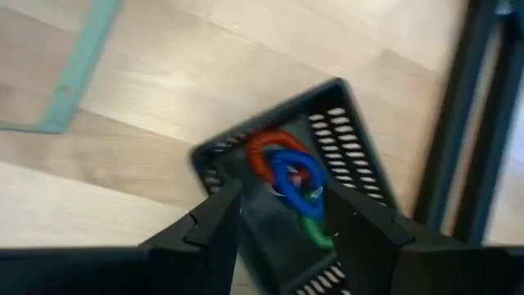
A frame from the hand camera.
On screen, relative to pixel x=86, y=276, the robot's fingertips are higher.
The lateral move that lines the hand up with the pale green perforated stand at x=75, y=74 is 14cm to the left.
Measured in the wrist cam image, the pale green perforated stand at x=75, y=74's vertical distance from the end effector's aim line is 4cm up.
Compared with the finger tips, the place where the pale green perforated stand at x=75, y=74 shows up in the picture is higher.
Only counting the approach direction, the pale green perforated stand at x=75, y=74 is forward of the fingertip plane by 9cm.
